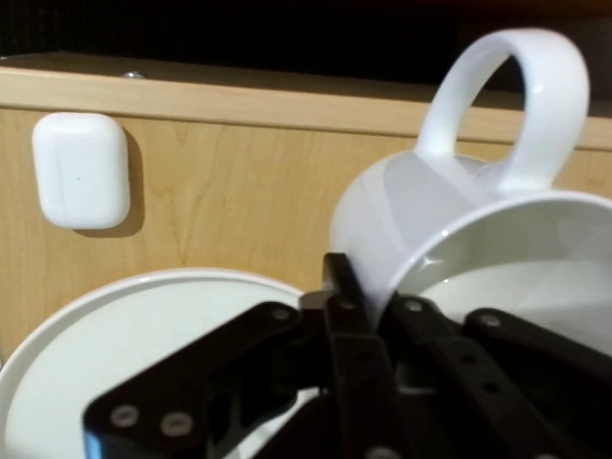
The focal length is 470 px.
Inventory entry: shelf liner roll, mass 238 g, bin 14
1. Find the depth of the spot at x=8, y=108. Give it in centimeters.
22.5
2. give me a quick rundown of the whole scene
A black gripper is holding a white mug tilted on its side over a light wood-look surface. A round white dish is at the lower left, with a small white rounded case above it. The background along the top is dark.
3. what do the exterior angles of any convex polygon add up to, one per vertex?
They always add up to 360 degrees.
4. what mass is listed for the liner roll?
238 g
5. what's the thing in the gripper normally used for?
Drinking hot beverages
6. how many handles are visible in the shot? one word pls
One
